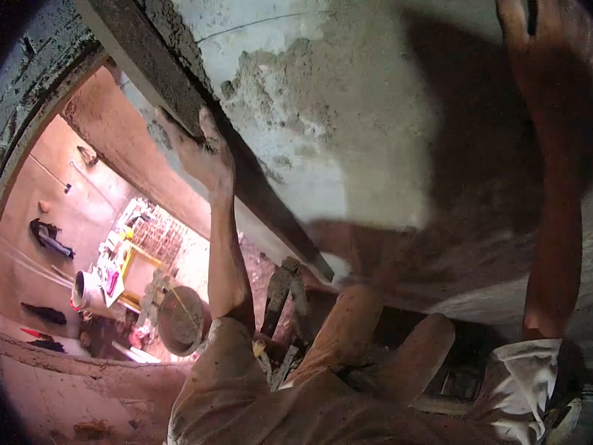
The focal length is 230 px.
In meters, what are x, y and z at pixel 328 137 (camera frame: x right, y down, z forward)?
(0.044, -0.118, 0.301)

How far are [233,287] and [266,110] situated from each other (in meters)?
0.272

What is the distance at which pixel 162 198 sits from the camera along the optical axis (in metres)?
1.524

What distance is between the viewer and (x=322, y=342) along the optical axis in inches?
21.92

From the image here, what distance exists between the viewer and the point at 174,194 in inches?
62.70

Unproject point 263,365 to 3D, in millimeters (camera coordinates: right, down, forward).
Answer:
(-133, 528, 721)

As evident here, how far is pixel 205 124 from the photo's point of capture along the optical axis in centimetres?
29.1

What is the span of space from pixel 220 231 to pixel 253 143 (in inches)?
6.08

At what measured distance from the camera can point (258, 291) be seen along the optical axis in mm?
2433

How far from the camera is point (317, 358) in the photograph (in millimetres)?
521

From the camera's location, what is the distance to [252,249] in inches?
98.70

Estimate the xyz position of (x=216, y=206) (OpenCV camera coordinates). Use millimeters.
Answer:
(-122, -25, 334)

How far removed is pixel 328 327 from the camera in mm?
589

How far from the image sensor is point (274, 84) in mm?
249
